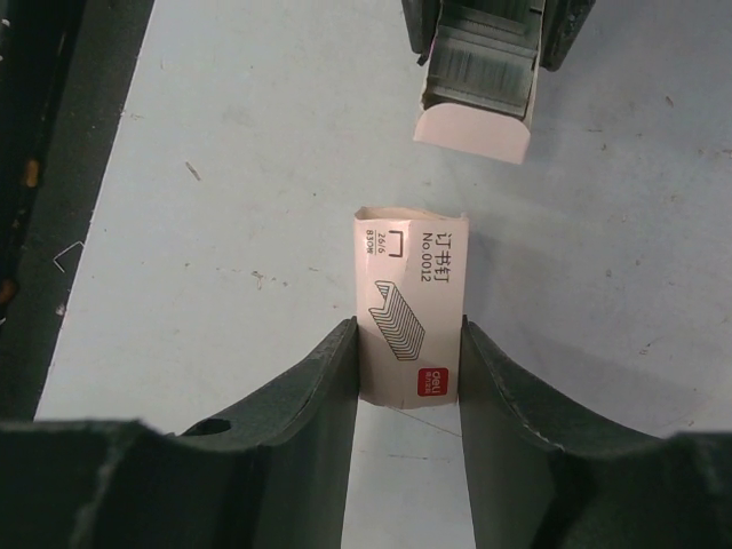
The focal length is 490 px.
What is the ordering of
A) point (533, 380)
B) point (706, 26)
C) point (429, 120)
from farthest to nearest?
point (706, 26) → point (429, 120) → point (533, 380)

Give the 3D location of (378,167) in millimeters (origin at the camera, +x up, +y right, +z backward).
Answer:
(35, 4, -160)

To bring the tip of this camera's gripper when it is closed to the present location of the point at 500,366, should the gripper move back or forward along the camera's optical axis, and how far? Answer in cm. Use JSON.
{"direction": "back", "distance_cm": 4.8}

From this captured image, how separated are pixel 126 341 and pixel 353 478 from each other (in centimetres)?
9.4

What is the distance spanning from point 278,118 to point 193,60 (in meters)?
0.030

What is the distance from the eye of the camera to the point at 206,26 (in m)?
0.153

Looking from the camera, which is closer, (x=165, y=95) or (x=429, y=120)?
(x=429, y=120)

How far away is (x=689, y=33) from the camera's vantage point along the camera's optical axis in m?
0.147

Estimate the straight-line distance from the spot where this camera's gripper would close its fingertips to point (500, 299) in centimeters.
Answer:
4.0

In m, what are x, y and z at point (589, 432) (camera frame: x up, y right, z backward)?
(-0.022, 0.031, -0.067)

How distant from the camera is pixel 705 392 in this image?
0.571ft

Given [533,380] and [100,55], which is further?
[100,55]

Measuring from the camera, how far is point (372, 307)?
0.435 feet

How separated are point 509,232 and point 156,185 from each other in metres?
0.116

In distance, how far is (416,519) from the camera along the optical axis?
0.189 meters

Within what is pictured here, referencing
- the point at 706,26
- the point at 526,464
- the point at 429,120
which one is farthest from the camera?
the point at 706,26

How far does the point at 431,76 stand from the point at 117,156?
10.3 cm

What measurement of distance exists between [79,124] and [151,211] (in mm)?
44

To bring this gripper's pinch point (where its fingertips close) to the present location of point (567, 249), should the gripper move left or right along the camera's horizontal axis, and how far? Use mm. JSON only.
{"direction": "right", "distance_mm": 57}

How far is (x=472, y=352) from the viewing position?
11.3 centimetres

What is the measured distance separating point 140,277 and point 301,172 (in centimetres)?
6.4

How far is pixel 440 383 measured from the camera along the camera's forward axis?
135 mm

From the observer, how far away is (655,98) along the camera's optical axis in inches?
5.97

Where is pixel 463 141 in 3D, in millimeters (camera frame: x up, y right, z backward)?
(33, 24, -120)

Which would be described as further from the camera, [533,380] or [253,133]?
[253,133]

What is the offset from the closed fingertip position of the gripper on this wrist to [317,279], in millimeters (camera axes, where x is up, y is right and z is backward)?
(15, -29, -20)

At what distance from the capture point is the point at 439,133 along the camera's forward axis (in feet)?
0.392
